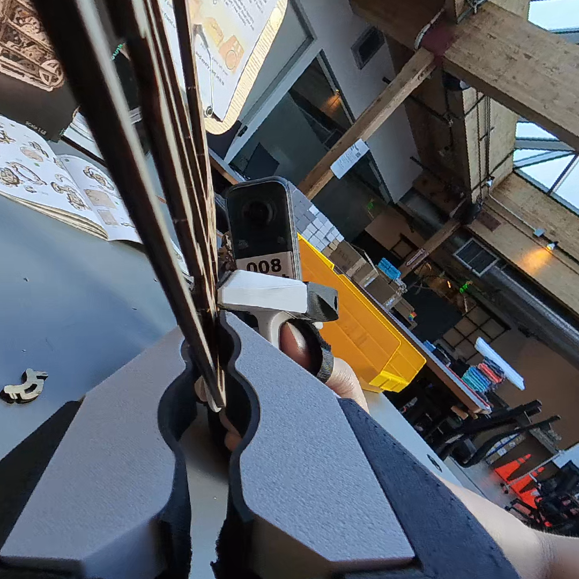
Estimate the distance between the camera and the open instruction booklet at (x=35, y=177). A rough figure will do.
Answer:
341 millimeters.
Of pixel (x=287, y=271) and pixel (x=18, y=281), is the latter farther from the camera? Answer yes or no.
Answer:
No.
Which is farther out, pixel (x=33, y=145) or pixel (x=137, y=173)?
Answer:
Pixel (x=33, y=145).
